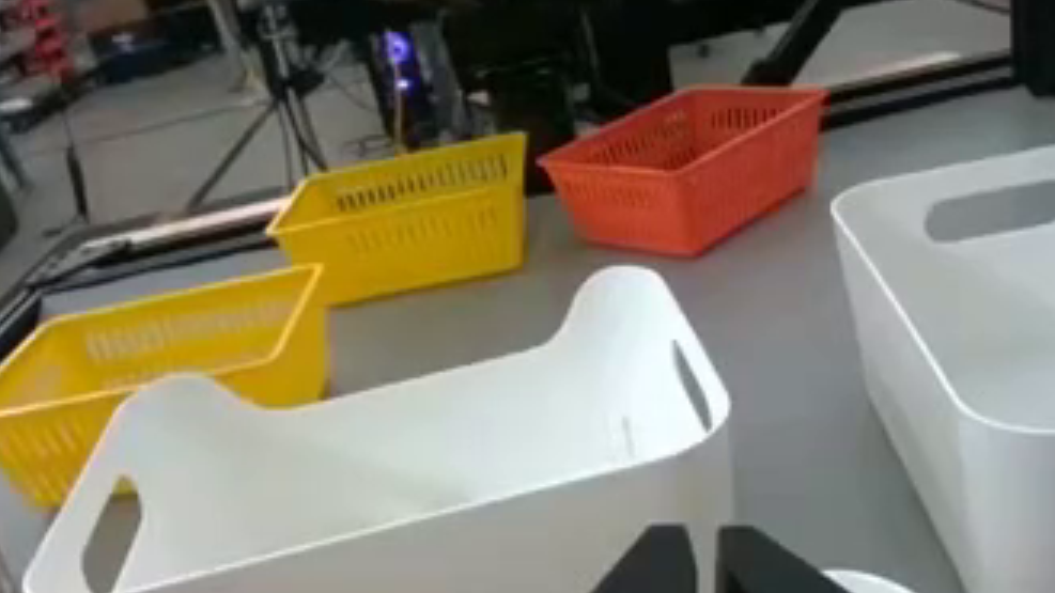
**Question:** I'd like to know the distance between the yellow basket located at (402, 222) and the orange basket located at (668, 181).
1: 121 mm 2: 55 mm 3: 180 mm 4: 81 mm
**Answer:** 3

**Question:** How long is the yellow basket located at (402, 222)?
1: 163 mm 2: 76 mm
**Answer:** 1

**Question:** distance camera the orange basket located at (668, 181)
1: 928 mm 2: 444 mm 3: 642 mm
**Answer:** 3

